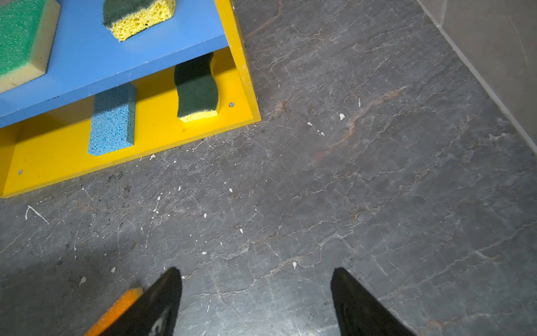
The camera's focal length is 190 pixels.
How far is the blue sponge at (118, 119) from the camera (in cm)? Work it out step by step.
True size: about 8.2 cm
Edge pixels: (91, 118), (134, 120)
Apparent size = sqrt((134 - 91)^2 + (120 - 118)^2) = 43 px
Depth = focal length * true size / apparent size = 190 * 8.2 / 43 = 36.2 cm
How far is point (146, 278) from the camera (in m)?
0.266
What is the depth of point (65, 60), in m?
0.210
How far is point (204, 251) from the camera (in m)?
0.262
